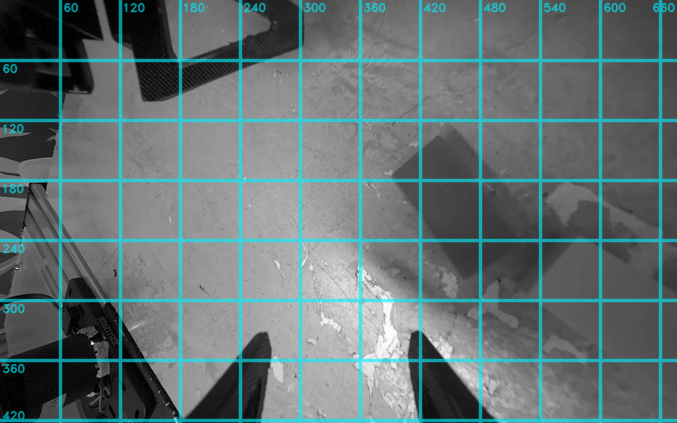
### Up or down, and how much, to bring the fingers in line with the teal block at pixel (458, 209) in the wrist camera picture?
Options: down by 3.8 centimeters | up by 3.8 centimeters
up by 3.8 centimeters

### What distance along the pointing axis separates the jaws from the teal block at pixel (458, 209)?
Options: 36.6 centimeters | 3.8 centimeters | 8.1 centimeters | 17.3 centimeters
3.8 centimeters

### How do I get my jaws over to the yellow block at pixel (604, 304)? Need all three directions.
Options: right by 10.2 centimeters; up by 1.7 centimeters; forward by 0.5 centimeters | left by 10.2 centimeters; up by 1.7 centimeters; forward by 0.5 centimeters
right by 10.2 centimeters; up by 1.7 centimeters; forward by 0.5 centimeters

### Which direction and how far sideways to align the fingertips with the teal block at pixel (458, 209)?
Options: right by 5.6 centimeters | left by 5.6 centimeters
right by 5.6 centimeters

